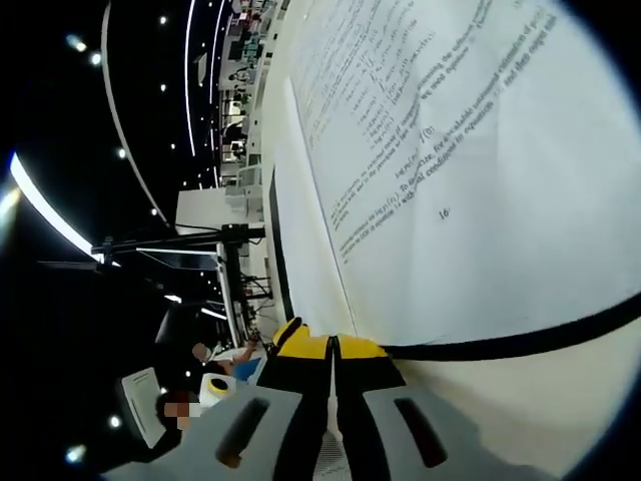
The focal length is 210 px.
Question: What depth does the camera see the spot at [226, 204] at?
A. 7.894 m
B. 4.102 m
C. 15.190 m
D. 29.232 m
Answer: B

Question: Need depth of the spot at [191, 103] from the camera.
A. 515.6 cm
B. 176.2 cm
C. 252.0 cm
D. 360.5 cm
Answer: D

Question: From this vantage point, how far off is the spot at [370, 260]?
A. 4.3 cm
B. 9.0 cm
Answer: B

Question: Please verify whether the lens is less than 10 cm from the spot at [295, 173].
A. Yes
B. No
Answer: B

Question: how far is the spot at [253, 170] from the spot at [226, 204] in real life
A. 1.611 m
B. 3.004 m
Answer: A

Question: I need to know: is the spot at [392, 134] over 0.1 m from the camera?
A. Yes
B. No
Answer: B

